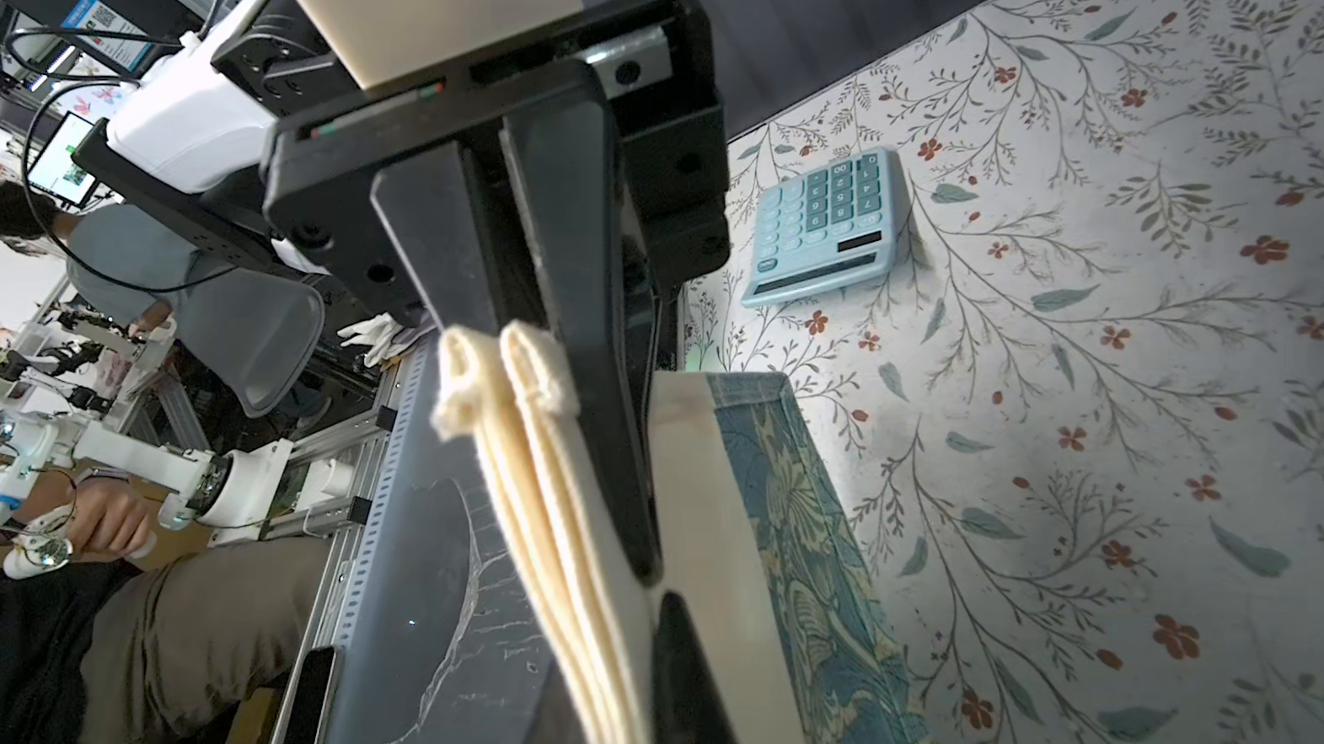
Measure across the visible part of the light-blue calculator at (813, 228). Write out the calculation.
Real size ≈ 12.8 cm
Edge pixels: (753, 242), (908, 207)
Size in pixels = sqrt((908 - 753)^2 + (242 - 207)^2) = 159 px
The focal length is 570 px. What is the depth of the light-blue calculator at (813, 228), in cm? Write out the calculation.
Distance from the camera = focal length * real size / size in pixels = 570 * 12.8 / 159 = 45.9 cm
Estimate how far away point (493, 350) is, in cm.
7.9
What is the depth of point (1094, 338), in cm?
33.7
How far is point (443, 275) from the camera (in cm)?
9.6
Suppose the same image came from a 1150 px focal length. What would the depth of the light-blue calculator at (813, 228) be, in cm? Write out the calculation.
Distance from the camera = focal length * real size / size in pixels = 1150 * 12.8 / 159 = 92.6 cm
